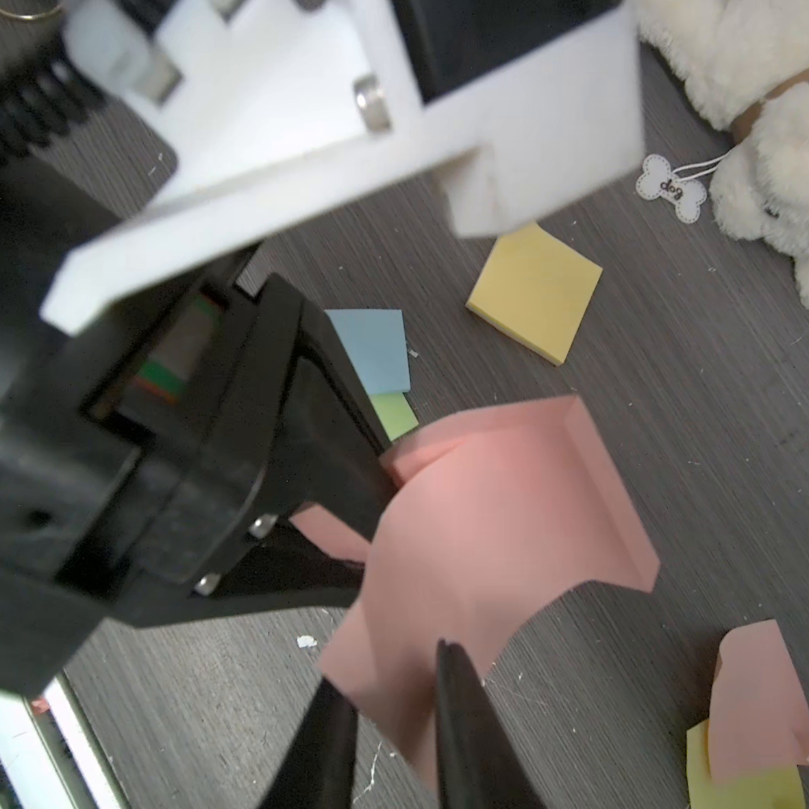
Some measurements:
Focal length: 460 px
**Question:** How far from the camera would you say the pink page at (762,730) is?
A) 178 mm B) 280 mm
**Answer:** B

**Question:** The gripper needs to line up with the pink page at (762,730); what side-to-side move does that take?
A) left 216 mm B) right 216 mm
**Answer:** B

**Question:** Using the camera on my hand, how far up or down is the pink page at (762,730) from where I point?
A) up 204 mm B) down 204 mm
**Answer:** B

